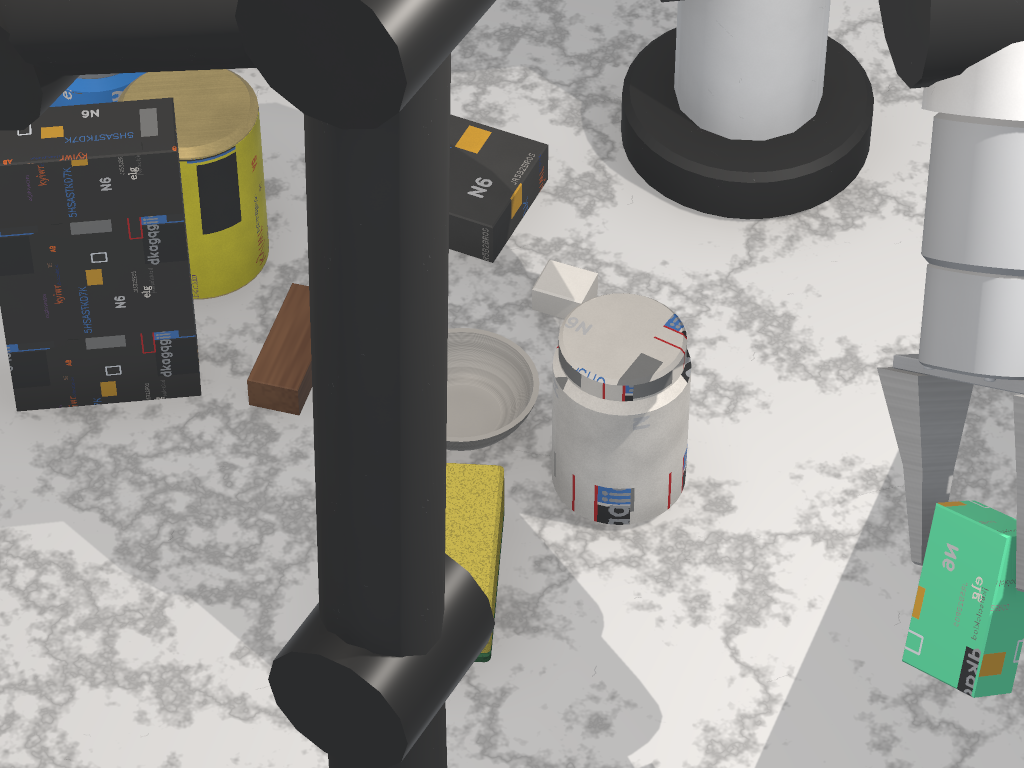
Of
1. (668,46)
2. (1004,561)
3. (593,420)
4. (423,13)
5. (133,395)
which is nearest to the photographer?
(423,13)

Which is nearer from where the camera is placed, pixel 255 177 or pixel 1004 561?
pixel 1004 561

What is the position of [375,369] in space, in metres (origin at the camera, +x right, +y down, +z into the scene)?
(-0.050, -0.005, 1.255)

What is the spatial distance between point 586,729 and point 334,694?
0.26 m

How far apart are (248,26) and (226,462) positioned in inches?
24.59

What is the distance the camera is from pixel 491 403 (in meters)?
1.77

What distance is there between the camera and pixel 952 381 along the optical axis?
4.805ft

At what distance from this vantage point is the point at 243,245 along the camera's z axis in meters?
1.80

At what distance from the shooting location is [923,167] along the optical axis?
189.3 cm

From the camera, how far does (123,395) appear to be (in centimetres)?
176.7

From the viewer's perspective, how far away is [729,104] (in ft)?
6.04

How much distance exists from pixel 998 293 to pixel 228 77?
20.69 inches

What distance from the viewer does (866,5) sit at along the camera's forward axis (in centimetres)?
198.7

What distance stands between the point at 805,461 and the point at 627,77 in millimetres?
272

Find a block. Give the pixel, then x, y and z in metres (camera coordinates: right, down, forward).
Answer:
[285, 358], at (-0.117, -0.013, 1.766)

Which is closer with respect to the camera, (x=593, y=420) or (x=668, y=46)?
(x=593, y=420)

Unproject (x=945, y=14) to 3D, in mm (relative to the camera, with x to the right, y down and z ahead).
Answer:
(173, -148, 1370)

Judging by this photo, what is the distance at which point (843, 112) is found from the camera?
1.87 m
